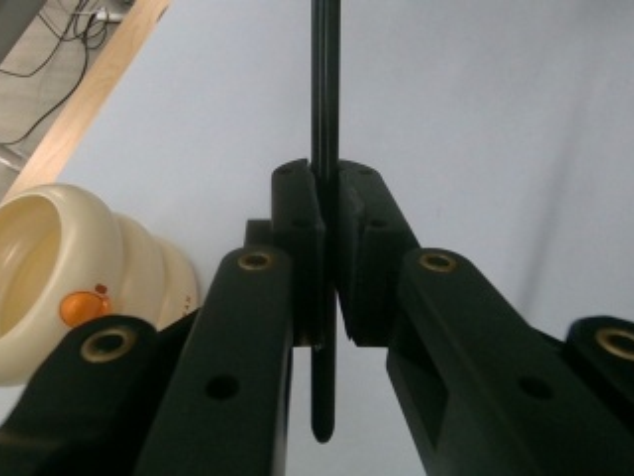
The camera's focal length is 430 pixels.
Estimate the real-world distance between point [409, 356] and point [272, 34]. ~33.1 cm
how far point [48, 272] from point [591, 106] ~31.0 cm
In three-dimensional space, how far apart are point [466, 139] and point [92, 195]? ~20.7 cm
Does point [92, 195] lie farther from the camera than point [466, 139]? No
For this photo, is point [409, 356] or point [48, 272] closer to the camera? Point [409, 356]
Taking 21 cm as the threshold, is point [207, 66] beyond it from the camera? Yes
